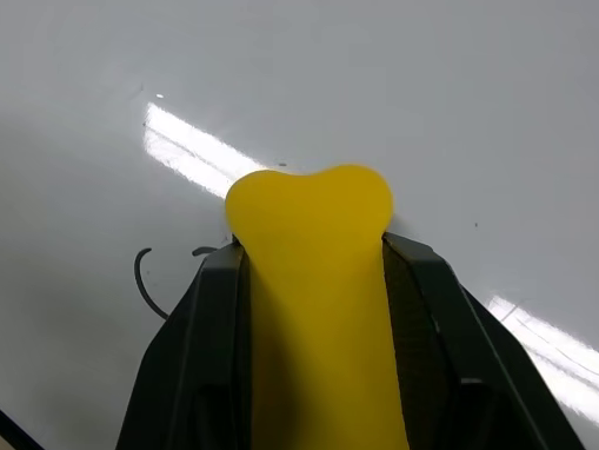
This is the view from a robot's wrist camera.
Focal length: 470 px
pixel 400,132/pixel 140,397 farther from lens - pixel 400,132
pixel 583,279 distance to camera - 106 mm
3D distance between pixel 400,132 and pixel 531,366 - 68 mm
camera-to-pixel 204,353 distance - 65 mm
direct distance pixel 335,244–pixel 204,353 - 41 mm
